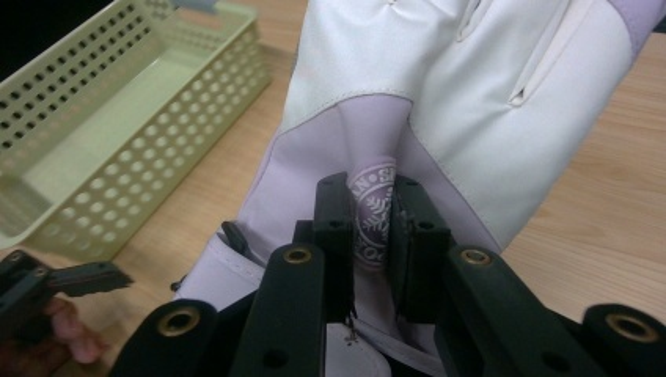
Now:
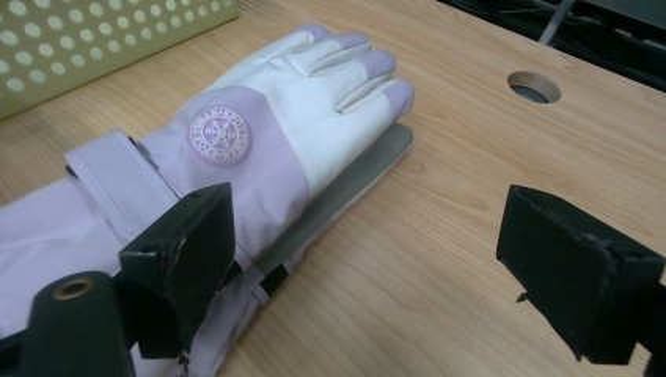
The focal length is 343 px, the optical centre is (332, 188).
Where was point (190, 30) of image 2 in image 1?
[239, 110]
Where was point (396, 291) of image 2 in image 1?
hidden
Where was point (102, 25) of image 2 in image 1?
[178, 139]
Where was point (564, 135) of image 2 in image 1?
[604, 118]
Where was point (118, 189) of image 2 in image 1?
hidden
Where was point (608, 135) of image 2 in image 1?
[649, 105]
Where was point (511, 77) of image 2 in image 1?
hidden
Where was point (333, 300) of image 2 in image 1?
hidden
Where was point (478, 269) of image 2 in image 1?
[554, 274]
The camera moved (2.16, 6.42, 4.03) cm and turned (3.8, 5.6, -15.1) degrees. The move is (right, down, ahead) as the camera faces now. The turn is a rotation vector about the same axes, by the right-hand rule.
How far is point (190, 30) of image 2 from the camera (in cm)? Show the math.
Same point in image 1: (239, 110)
Lens distortion: small
Corrected for the turn = (239, 110) rotated by (-3.8, -5.6, 15.1) degrees = (225, 105)
Shift in y = 105 − 30 = 75 px
Pixels from centre = 105 − 188 = -83 px
Depth = (focal length × move down − pixels from centre × move ahead) ÷ shift = (343 × 6.42 − (-83) × 4.03) ÷ 75 = (2202.06 − (-334.49)) ÷ 75 = 2536.55 ÷ 75 = 33.8 cm
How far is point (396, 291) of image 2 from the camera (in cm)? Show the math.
Same point in image 1: hidden, so can't triangulate
Depth ≈ 19.8 cm
